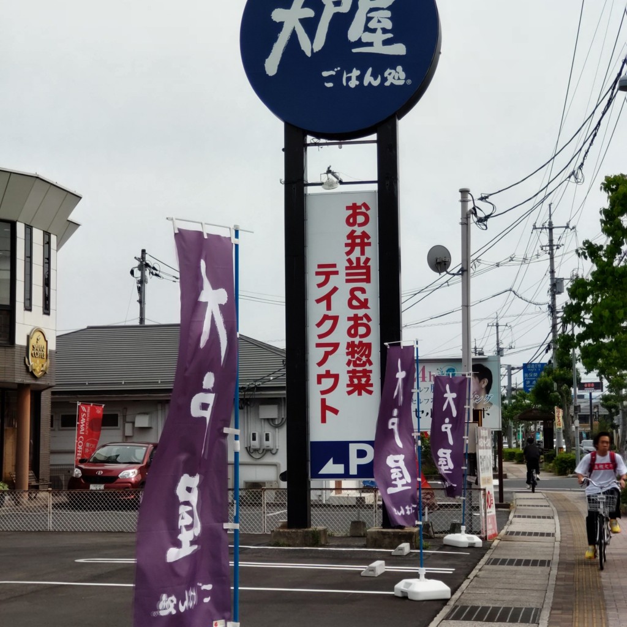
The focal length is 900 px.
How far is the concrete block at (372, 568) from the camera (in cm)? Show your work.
Opposite edges: (361, 575), (385, 562)
Actual size: about 33.5 cm
Size in the image = sqrt((385 - 361)^2 + (575 - 562)^2) = 27 px
Distance = focal length * actual size / size in the image = 900 * 33.5 / 27 = 1116.7 cm
